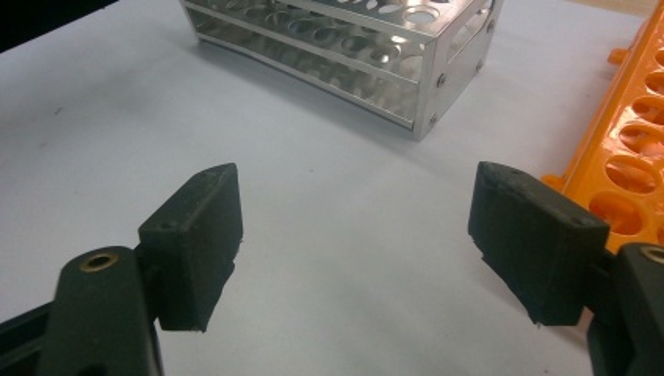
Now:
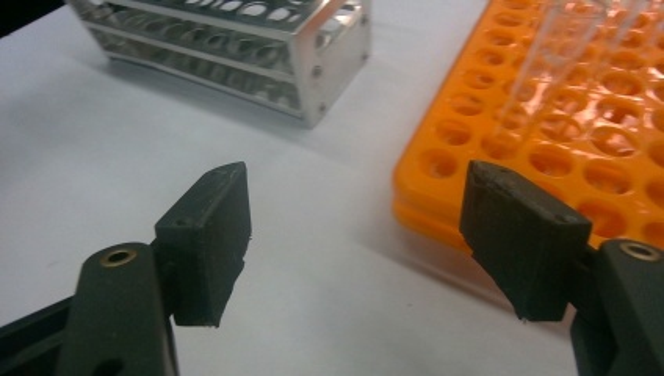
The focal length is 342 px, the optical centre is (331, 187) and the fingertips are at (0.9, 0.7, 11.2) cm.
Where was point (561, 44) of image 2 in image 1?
out of view
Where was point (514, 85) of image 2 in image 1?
out of view
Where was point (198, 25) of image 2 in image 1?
[306, 15]
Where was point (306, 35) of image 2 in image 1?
[443, 38]
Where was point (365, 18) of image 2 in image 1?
[491, 23]
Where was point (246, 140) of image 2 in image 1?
[346, 147]
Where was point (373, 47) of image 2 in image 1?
[487, 57]
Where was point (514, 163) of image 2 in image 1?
out of view
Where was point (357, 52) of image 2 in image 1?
[475, 61]
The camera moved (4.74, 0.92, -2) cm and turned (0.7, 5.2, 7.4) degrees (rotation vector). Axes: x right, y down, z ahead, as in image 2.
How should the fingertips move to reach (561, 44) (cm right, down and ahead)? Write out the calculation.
Same point in image 1: out of view, so can't triangulate
Depth ≈ 20.1 cm
Right of the camera ≈ 13.7 cm
Down from the camera ≈ -8.5 cm
Offset = (right, down, depth) − fingertips = (13.7, -8.5, 20.1) − (0.9, 0.7, 11.2) = (12.8, -9.2, 8.9) cm
Between the fingers? no
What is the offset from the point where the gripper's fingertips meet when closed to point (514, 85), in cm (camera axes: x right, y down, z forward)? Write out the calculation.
Same point in image 1: out of view, so can't triangulate
Depth ≈ 18.4 cm
Right of the camera = (x − centre x) × depth / focal length = (514 − 331) × 18.4 / 342 = 9.8 cm
Down from the camera = (y − centre y) × depth / focal length = (85 − 187) × 18.4 / 342 = -5.5 cm
Offset = (right, down, depth) − fingertips = (9.8, -5.5, 18.4) − (0.9, 0.7, 11.2) = (8.9, -6.2, 7.2) cm
Between the fingers? no
